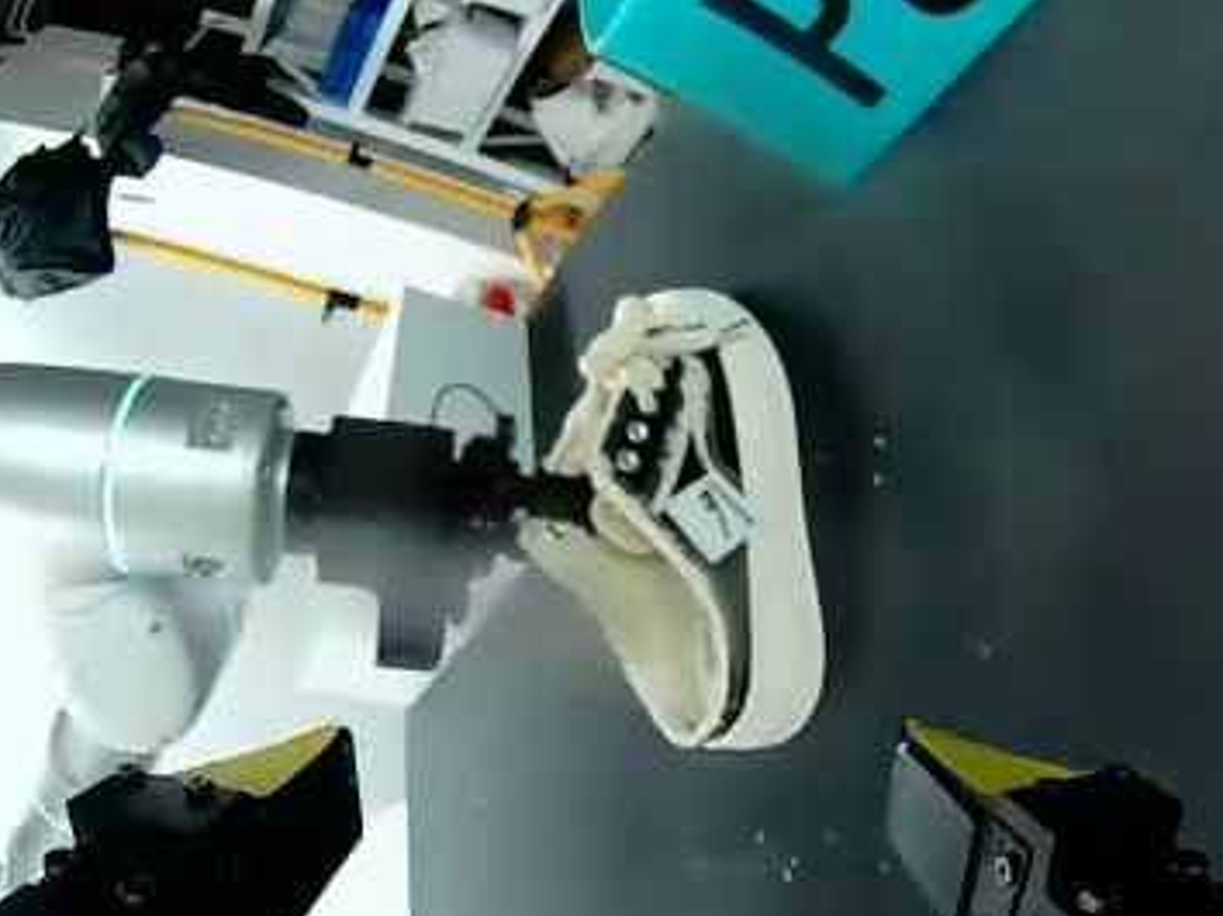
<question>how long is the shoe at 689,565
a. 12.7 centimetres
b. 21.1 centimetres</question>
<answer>b</answer>
